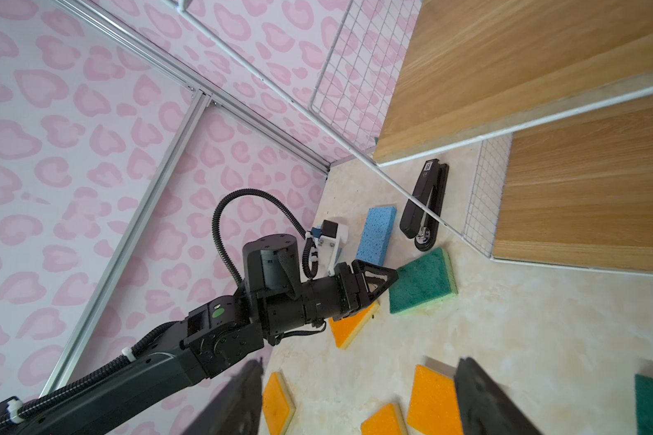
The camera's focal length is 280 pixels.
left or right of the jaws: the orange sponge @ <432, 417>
right
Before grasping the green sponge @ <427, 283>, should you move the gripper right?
yep
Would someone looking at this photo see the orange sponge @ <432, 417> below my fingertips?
yep
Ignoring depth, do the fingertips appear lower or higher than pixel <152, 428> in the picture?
higher
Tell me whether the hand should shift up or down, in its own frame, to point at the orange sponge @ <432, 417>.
down
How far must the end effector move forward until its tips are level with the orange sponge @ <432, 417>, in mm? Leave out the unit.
142
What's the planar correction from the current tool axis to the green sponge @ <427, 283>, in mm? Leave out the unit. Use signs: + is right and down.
(111, 192)
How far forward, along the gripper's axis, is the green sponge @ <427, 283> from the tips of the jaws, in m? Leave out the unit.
0.278
